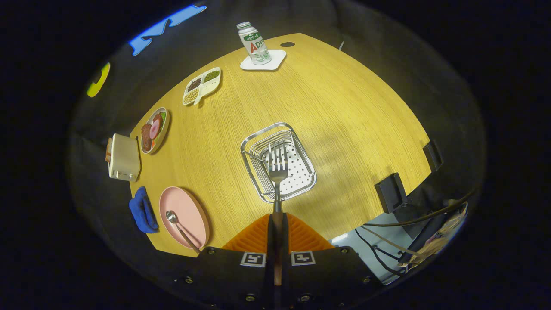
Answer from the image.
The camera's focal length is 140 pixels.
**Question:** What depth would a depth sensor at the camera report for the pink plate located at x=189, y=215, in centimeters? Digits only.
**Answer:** 29.0

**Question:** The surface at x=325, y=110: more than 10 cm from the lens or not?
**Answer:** yes

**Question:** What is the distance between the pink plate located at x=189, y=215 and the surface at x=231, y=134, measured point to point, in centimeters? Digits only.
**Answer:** 27.0

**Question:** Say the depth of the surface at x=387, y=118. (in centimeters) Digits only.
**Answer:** 24.8

